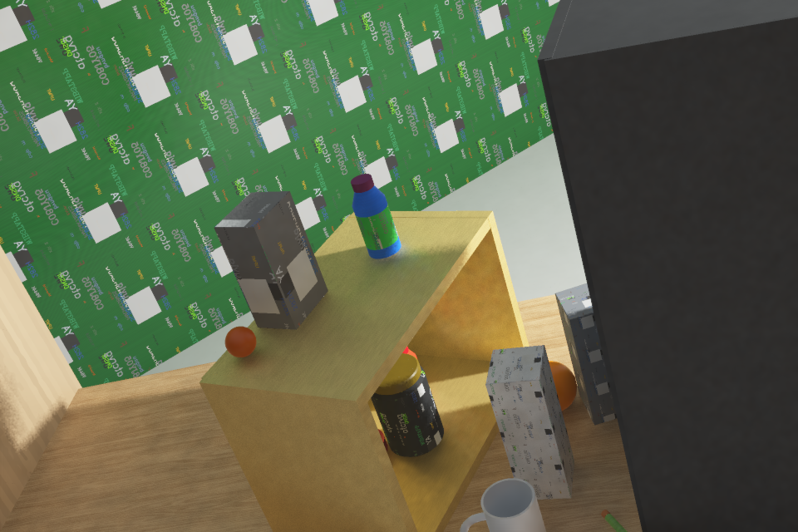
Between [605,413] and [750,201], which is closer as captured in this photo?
[750,201]

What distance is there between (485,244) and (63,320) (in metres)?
2.13

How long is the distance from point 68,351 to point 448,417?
81.94 inches

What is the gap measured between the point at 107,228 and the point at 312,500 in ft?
6.84

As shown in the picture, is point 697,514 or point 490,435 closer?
point 697,514

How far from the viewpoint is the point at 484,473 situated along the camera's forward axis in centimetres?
135.5

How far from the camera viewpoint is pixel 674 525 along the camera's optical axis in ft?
3.79

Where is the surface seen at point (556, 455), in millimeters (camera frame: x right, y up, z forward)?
(200, -241, 1234)

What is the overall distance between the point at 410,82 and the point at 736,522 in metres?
2.67

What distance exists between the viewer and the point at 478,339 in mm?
1523

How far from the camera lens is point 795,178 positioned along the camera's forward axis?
872mm

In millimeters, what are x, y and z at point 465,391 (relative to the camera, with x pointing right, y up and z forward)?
(103, -193, 1490)

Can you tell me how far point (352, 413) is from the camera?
1.11m

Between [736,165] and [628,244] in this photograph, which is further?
[628,244]

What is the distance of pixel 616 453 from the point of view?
1316 millimetres

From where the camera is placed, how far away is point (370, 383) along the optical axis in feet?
3.69

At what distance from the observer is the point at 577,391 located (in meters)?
1.45
